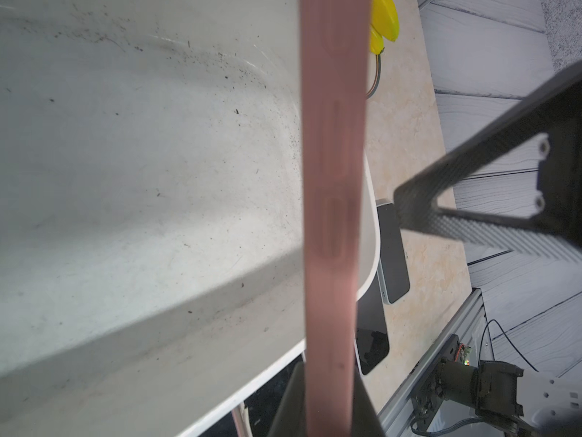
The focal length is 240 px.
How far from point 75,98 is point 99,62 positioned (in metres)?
0.032

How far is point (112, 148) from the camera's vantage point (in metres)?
0.194

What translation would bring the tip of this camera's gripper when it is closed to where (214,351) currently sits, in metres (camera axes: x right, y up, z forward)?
(-0.071, -0.047, 0.108)

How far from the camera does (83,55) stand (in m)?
0.191

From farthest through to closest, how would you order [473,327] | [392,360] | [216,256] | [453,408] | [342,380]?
[473,327], [453,408], [392,360], [216,256], [342,380]

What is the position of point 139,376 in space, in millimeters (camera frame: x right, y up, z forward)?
(-107, -105, 182)

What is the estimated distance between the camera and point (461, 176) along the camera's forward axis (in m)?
0.074

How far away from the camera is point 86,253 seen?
0.177 m

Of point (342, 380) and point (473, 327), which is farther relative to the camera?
point (473, 327)

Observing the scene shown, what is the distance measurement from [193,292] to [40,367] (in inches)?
3.52

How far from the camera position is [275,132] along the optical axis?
27.8cm

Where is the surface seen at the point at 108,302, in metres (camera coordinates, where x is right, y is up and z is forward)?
(-0.124, -0.055, 0.181)

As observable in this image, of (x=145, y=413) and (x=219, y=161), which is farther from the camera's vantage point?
(x=219, y=161)

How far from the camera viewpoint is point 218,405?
145 millimetres

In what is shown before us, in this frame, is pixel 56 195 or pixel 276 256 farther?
pixel 276 256

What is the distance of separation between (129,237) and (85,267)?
0.096 ft

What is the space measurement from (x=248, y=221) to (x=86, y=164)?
4.81 inches

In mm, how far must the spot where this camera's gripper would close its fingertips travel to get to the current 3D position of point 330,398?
43

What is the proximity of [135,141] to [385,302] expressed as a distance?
0.356m

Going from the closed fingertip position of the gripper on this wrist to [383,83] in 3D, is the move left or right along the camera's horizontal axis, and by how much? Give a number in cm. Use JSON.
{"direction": "right", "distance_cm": 16.0}

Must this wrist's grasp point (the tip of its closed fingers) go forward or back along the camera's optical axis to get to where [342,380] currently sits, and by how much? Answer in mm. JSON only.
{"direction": "back", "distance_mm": 42}

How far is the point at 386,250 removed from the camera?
14.56 inches

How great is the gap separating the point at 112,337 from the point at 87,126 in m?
0.137

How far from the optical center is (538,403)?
0.919 feet

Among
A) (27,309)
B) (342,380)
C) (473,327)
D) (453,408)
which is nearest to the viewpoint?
(342,380)

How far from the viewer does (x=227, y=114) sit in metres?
0.248

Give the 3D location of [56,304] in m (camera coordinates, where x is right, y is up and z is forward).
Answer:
(-0.144, -0.051, 0.167)
